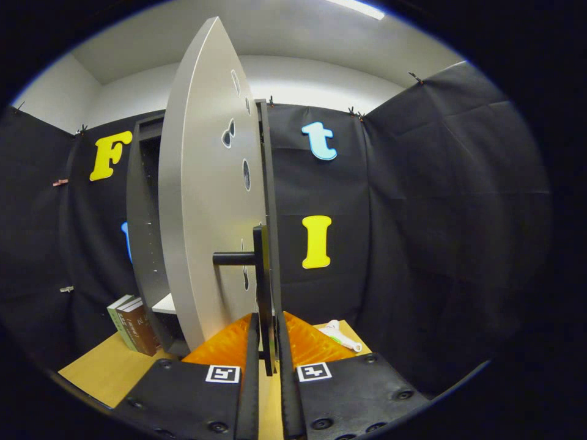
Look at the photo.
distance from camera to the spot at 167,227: 3.5 inches
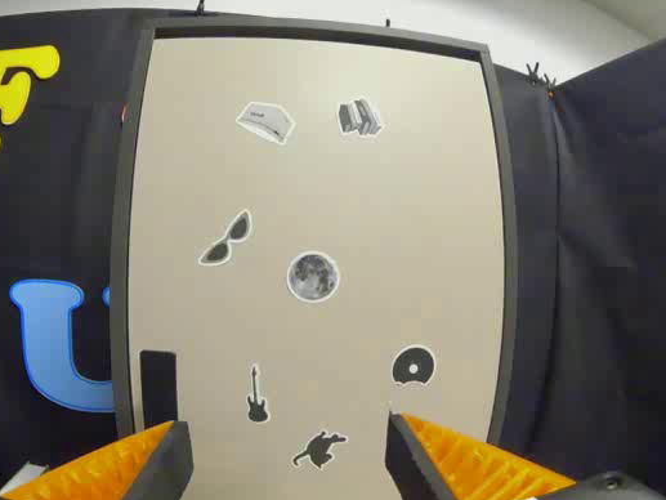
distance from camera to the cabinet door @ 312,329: 14.1 inches
